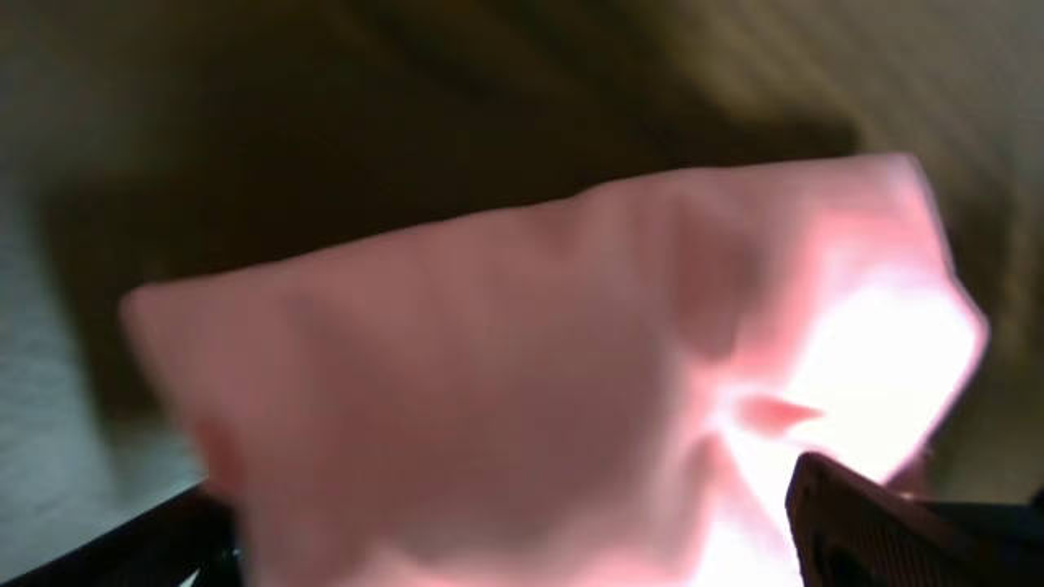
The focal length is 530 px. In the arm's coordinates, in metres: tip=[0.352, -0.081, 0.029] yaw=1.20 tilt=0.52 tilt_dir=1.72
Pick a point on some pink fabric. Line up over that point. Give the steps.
Pink fabric: at (506, 398)
Spot straight below the gripper: (464, 416)
Error right in the image ≈ 0.011 m
Error up in the image ≈ 0.002 m
Image right, in the arm's axes = (cos(yaw), sin(yaw)) = (cos(1.20), sin(1.20)) = (0.362, 0.932)
Image up, in the arm's axes = (-sin(yaw), cos(yaw)) = (-0.932, 0.362)
Move = error right × image right + error up × image up = 0.011 × (0.362, 0.932) + 0.002 × (-0.932, 0.362) = (0.002, 0.011) m
Goal = tip + move = (0.352, -0.081) + (0.002, 0.011) = (0.354, -0.070) m
Distance to move = √(0.002² + 0.011²) = 0.011 m
Already lined up (within 0.02 m)? 0.011 < 0.02, so yes
